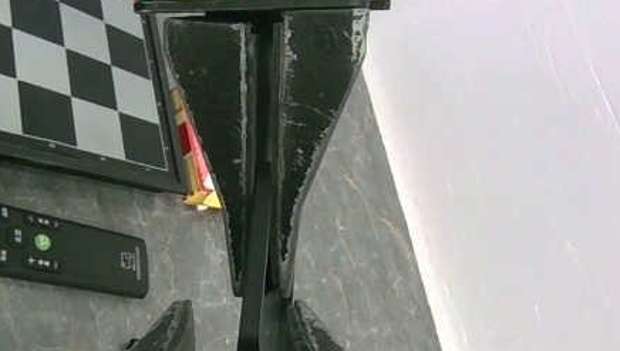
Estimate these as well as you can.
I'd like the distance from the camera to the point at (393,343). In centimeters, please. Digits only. 59.5
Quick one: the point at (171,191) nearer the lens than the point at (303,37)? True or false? false
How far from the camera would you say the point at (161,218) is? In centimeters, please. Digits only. 41.3
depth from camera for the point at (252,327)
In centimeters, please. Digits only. 16.2
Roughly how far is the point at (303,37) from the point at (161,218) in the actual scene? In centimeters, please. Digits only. 27.8
